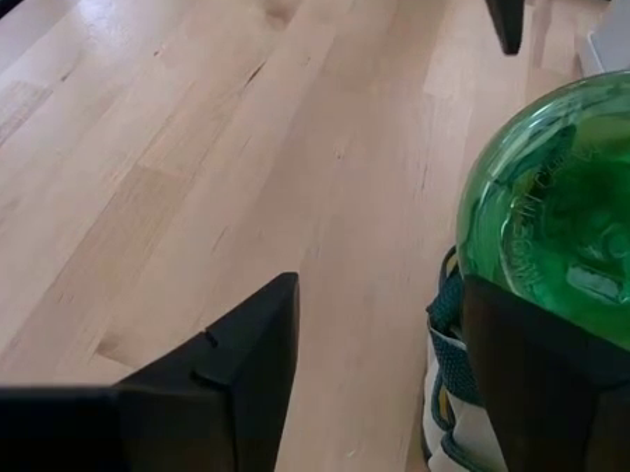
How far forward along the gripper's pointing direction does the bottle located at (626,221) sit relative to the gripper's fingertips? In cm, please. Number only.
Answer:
2.5
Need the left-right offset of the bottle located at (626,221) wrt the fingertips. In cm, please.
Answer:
right: 7.1
